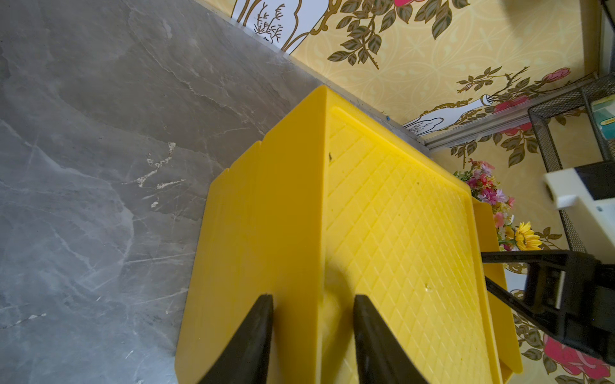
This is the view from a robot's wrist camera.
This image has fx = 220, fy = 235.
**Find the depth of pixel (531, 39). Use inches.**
15.9 in.

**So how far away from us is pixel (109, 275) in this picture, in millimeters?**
202 mm.

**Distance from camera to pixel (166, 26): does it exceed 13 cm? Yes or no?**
Yes.

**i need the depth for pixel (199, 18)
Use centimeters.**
30.7 cm.

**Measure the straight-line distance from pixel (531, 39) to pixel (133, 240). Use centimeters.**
70.0 cm.

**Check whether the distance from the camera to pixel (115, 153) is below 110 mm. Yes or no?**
No.

